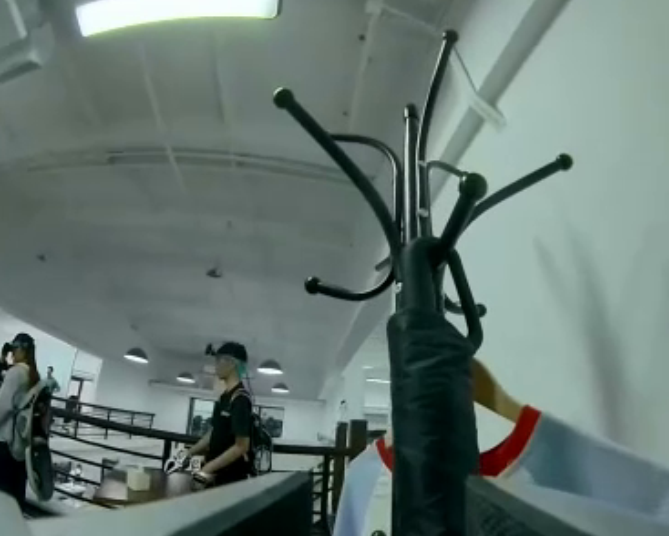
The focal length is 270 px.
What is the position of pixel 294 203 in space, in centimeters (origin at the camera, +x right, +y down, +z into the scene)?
(-45.6, -73.3, 322.1)

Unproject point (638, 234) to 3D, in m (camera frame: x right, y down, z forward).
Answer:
(0.416, -0.077, 0.253)

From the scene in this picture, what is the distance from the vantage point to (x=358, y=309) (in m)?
2.535

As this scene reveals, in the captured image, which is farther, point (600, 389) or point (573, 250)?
point (573, 250)

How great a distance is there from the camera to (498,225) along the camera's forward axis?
0.641 metres

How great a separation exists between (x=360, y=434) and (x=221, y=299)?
3604 mm

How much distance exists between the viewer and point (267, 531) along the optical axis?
0.171 feet

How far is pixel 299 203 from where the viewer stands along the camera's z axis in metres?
3.221

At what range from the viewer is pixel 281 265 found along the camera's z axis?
4.135 meters

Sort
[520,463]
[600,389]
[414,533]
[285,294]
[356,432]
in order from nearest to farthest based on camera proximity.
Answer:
[414,533]
[520,463]
[600,389]
[356,432]
[285,294]

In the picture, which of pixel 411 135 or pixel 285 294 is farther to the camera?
pixel 285 294

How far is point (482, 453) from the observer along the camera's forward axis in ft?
0.642

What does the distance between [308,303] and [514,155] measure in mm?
4244

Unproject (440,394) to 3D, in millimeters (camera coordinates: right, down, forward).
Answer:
(67, 81, 155)

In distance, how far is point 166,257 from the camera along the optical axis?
4.199 m

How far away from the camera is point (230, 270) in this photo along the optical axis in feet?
14.131

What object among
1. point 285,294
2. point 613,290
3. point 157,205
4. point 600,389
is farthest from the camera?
point 285,294

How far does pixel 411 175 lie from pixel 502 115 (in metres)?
0.649

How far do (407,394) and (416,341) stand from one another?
0.038 m

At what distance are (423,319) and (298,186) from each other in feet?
9.831

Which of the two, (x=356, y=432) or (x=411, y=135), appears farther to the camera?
(x=356, y=432)

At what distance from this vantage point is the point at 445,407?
0.490ft
